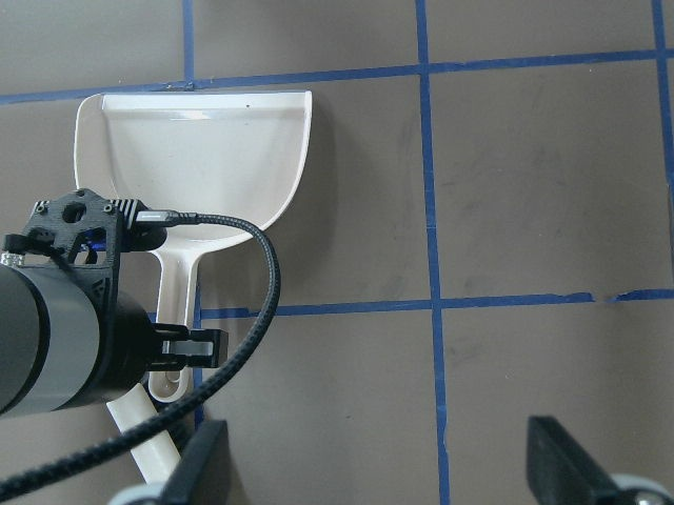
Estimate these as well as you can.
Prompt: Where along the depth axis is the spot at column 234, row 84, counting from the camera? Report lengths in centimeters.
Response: 50.2cm

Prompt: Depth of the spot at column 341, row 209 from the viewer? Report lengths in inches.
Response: 19.4in

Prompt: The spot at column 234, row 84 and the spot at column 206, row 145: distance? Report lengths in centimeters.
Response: 6.9cm

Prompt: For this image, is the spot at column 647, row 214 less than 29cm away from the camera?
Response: nope

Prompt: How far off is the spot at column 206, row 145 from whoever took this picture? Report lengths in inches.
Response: 19.6in

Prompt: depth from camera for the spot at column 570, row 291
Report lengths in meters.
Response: 0.480m

